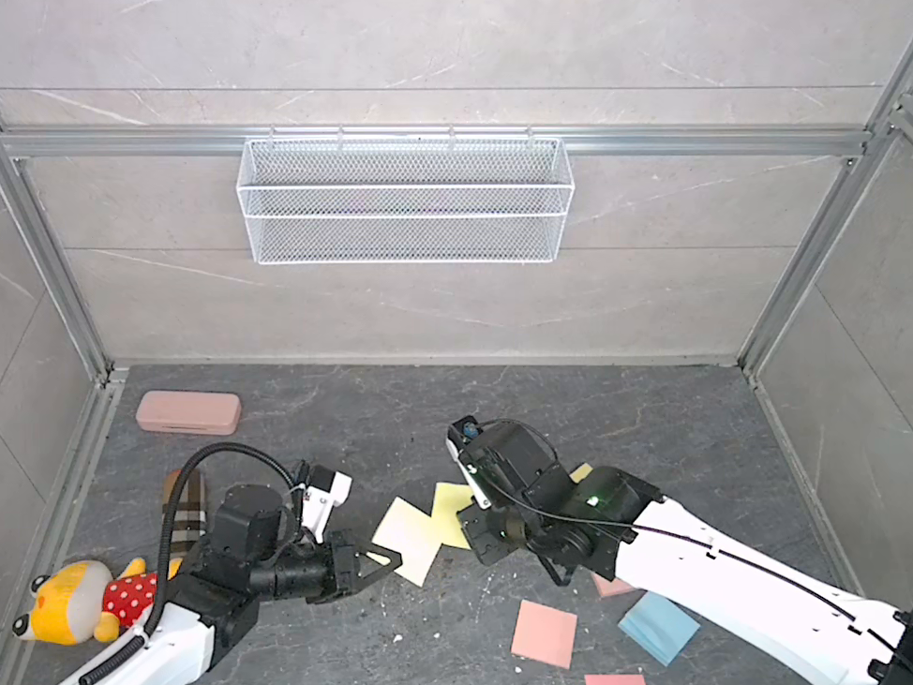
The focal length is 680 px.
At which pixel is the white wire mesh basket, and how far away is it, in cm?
(452, 209), 90.2 cm
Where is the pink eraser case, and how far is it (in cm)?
(215, 413), 113.2 cm
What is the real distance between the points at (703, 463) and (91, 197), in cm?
103.4
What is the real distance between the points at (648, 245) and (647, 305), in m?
0.131
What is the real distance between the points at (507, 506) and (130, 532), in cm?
64.6
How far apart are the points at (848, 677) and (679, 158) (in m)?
0.773
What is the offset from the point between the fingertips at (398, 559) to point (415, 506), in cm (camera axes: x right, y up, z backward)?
2.0, 6.0, -1.7
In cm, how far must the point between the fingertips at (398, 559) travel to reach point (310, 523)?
11.3
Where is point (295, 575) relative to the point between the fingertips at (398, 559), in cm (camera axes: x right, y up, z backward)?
-10.7, 0.0, 8.3
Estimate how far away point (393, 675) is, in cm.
87.9
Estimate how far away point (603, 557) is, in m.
0.545
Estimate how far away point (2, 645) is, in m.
0.956
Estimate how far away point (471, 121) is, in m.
0.931
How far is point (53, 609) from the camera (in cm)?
85.5
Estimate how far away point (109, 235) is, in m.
1.069
